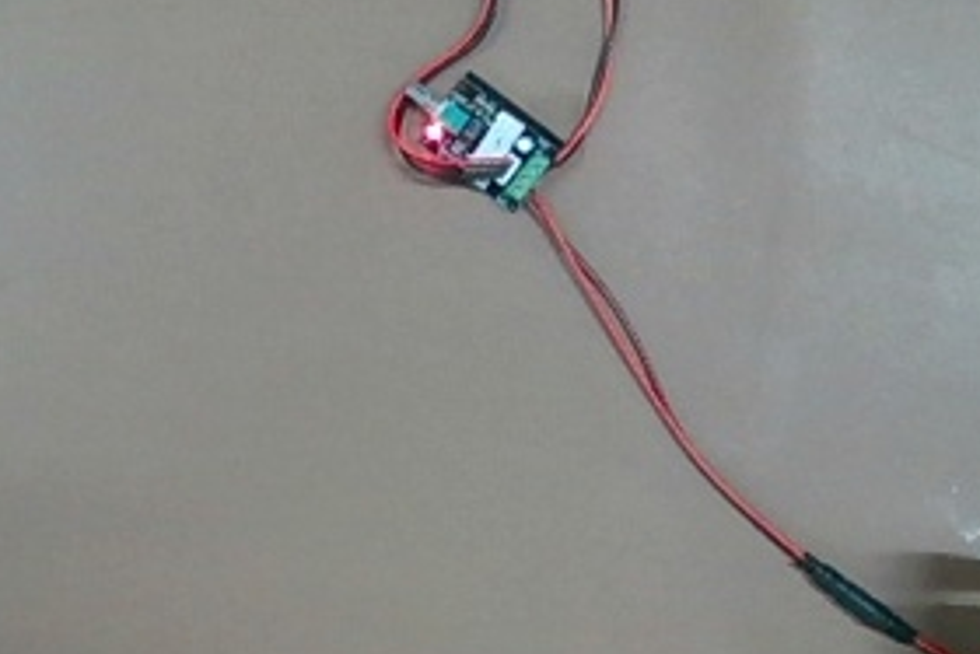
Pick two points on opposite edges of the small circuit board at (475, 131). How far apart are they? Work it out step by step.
True size ≈ 5.5 cm
Endpoints: (432, 99), (541, 181)
Size in the image = √((541 - 432)² + (181 - 99)²) = 136 px
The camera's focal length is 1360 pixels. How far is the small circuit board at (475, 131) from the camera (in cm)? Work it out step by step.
Distance = focal length × true size / size in the image = 1360 × 5.5 / 136 = 55.0 cm
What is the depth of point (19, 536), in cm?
57.5
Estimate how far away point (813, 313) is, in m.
0.566
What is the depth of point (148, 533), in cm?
57.5
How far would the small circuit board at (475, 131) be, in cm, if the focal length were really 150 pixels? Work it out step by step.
Distance = focal length × true size / size in the image = 150 × 5.5 / 136 = 6.1 cm
